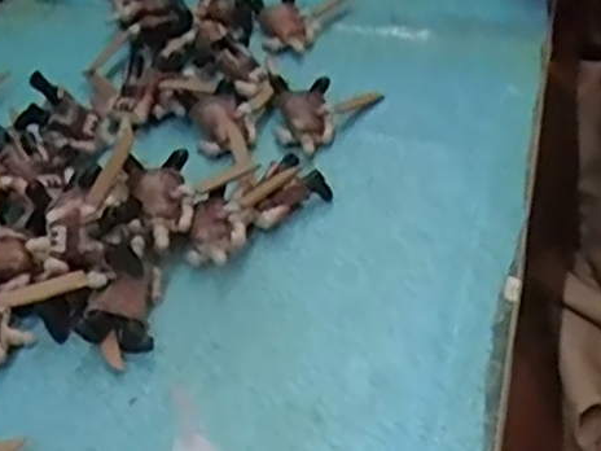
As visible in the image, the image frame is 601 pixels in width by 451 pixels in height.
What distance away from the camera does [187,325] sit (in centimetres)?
42.1

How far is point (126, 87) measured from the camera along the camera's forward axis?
1.718 ft

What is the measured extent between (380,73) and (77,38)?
0.752ft

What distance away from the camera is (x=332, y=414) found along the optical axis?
379 millimetres

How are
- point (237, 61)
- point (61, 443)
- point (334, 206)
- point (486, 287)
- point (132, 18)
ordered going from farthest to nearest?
point (132, 18), point (237, 61), point (334, 206), point (486, 287), point (61, 443)

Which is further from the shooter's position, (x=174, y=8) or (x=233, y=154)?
(x=174, y=8)

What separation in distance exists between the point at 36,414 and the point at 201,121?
20.9cm

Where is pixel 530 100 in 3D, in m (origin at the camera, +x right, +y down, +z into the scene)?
(0.146, -0.080, 0.531)

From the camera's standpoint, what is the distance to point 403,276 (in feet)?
1.434

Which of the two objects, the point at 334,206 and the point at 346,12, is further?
the point at 346,12

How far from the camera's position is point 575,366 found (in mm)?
554

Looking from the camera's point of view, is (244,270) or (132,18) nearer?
(244,270)

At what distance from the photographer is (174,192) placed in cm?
44.5

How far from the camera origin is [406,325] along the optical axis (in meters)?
0.413

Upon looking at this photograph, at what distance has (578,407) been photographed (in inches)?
21.33

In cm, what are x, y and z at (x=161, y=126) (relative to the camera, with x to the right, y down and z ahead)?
(-8.9, -6.3, 53.0)

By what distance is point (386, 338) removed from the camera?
1.335 feet

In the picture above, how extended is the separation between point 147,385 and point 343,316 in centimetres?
10.3

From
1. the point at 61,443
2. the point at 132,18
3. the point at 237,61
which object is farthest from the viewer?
the point at 132,18

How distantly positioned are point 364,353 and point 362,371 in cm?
1.1

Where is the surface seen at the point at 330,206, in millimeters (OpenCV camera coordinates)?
(17, -11, 471)

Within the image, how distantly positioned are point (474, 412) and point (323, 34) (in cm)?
31.5

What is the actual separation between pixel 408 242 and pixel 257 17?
0.771ft
